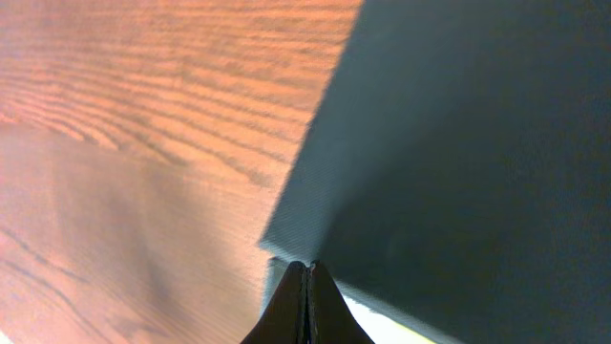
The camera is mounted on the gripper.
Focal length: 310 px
If you measured from the camera, would the spot at pixel 283,35 or the spot at pixel 62,208 be closer?
the spot at pixel 283,35

Looking at this photo, what's the depth of the spot at pixel 206,311?
26.8 centimeters

Which object lies further away from the lens, the spot at pixel 183,293 or the spot at pixel 70,161?
the spot at pixel 70,161

